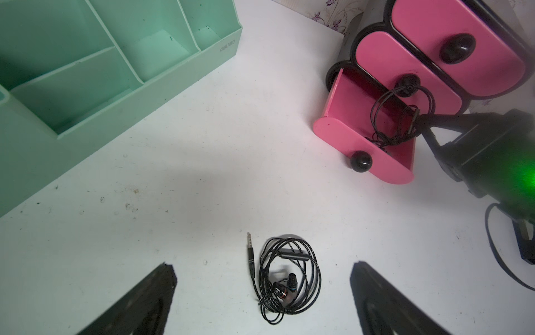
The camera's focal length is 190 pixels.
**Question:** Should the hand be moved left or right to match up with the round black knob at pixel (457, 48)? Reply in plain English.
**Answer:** Right.

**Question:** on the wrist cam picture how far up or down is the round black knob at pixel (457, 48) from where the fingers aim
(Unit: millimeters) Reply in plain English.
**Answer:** Moving 103 mm up aligns it.

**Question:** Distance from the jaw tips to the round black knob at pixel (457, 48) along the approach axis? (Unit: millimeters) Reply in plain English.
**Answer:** Roughly 185 mm ahead of the tips.

